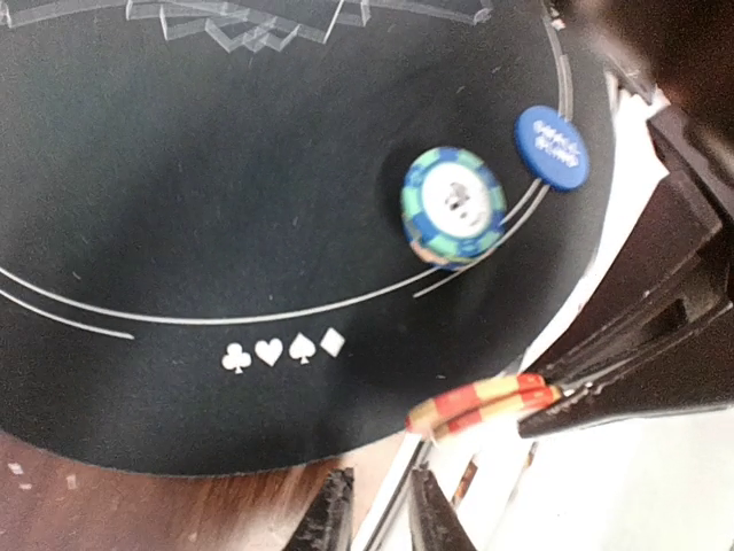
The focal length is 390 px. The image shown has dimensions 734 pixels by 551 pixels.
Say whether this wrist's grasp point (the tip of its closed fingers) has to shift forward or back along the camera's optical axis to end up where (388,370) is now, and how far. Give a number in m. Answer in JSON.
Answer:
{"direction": "forward", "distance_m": 0.041}

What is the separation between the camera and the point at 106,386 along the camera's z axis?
100mm

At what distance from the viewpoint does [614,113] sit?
0.719 feet

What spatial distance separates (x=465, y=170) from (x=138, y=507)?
0.166 metres

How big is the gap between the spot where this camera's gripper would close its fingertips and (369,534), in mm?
53

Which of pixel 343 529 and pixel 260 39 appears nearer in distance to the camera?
pixel 343 529

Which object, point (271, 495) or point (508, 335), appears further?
point (508, 335)

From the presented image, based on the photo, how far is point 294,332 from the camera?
12.5 centimetres

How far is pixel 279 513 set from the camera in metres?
0.116

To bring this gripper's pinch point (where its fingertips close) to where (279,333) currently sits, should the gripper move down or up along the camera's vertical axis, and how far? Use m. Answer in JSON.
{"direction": "up", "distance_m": 0.037}

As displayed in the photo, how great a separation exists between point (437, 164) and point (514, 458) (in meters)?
0.127

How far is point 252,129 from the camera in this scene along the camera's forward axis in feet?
0.422

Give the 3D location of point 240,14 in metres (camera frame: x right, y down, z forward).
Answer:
(-0.060, -0.118, 0.132)

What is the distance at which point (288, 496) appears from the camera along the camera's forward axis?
0.118 m

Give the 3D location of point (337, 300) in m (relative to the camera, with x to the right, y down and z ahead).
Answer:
(-0.014, 0.005, 0.132)

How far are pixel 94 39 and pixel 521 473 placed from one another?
0.265 m

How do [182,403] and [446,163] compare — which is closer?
[182,403]

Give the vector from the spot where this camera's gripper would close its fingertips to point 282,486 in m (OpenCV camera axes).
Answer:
(-0.034, 0.016, 0.024)

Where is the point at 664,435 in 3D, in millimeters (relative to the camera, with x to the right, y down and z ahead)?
(190, 98, 194)

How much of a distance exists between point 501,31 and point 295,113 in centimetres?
14.5

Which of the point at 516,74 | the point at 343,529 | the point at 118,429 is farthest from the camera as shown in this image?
the point at 516,74

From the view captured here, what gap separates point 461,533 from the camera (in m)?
0.062

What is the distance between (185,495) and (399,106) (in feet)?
0.560

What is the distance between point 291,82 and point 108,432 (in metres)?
0.144

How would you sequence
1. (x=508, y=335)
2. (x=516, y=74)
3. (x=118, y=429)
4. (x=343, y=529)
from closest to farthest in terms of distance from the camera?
(x=343, y=529) < (x=118, y=429) < (x=508, y=335) < (x=516, y=74)

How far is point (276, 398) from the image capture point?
0.120 metres

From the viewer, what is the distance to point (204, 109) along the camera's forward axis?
0.403 ft
